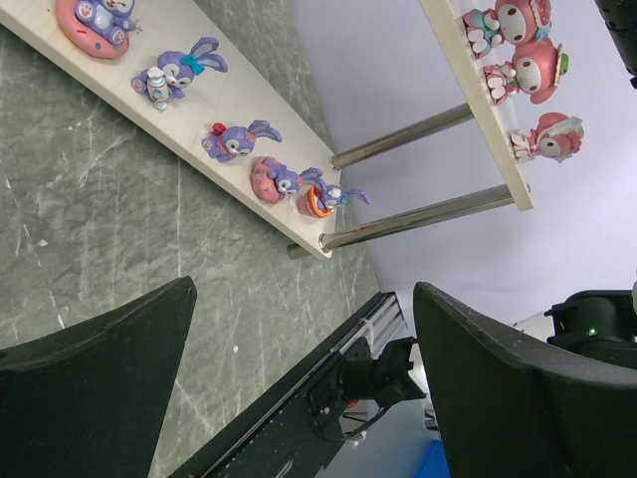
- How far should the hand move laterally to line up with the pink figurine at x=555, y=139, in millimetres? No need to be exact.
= right 229
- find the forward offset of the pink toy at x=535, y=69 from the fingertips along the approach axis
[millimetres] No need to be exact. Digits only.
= 227
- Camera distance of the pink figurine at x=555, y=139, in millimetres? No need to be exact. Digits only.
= 365
